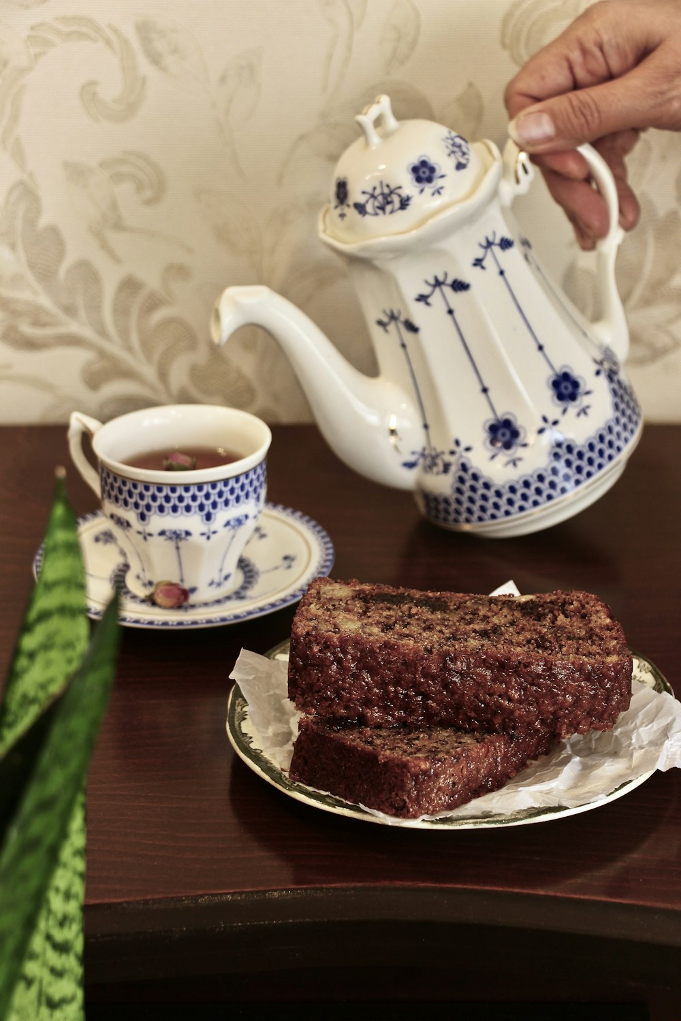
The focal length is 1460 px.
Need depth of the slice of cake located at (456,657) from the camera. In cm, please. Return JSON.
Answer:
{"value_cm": 55.9}
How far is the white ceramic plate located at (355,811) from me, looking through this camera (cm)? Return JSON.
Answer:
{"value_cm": 52.9}
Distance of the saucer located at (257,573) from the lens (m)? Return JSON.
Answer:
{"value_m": 0.708}
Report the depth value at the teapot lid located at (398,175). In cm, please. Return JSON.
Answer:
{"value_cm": 67.7}
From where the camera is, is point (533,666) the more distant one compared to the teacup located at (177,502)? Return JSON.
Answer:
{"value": false}
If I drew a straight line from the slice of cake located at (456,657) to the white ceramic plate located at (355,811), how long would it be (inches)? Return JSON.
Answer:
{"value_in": 2.8}
